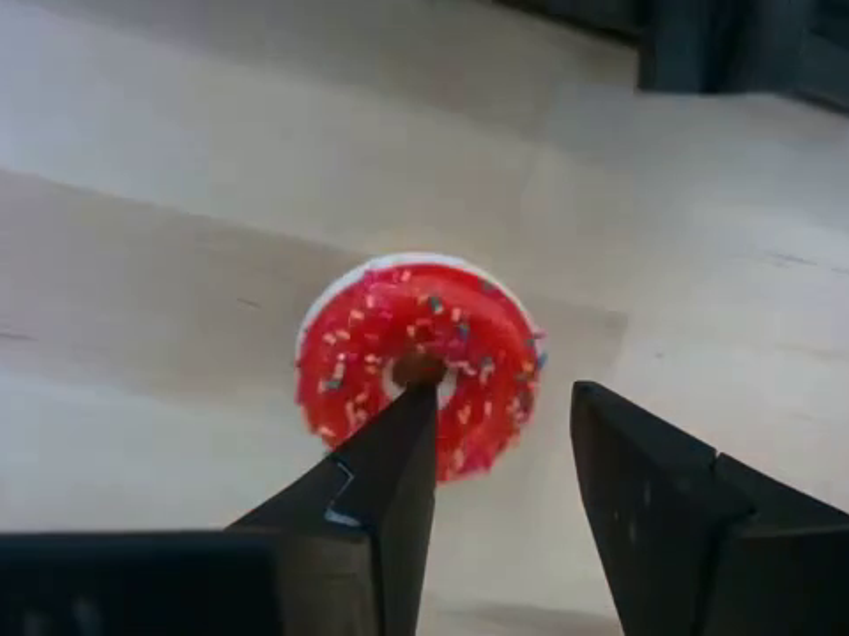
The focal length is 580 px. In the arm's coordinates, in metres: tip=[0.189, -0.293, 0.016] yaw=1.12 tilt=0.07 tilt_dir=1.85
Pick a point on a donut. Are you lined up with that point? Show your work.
Donut: pixel (418, 306)
Where the gripper would land: (513, 407)
Gap right in the image ≈ -0.018 m
Gap up in the image ≈ 0.020 m
Image right, in the arm's axes = (cos(yaw), sin(yaw)) = (cos(1.12), sin(1.12)) = (0.436, 0.900)
Image up, in the arm's axes = (-sin(yaw), cos(yaw)) = (-0.900, 0.436)
Move = gap right × image right + gap up × image up = -0.018 × (0.436, 0.900) + 0.020 × (-0.900, 0.436) = (-0.026, -0.007) m
Goal = tip + move = (0.189, -0.293) + (-0.026, -0.007) = (0.163, -0.300) m
Distance to move = √((-0.026)² + (-0.007)²) = 0.027 m
Lined up (within 0.02 m)? 0.027 ≥ 0.02, so no
